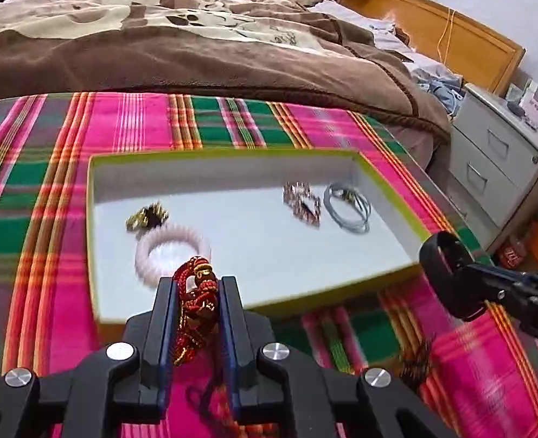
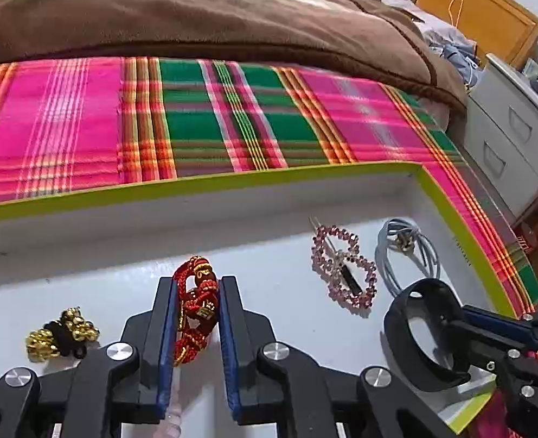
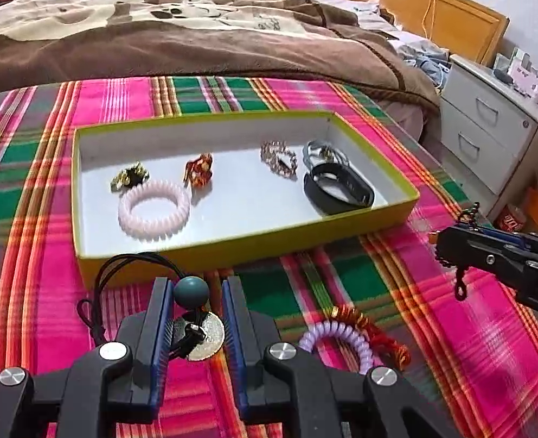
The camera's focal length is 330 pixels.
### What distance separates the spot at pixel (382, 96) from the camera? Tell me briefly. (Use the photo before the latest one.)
Depth: 35.4cm.

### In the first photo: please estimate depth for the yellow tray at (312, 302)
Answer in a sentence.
It's about 21.7cm away.

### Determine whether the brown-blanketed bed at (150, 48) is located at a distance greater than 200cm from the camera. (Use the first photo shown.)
nope

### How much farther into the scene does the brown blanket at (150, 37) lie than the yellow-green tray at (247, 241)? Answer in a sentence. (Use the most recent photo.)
It's 52.4cm deeper.

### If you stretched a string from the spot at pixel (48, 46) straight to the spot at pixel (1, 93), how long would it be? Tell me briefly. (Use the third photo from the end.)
roughly 16.4cm

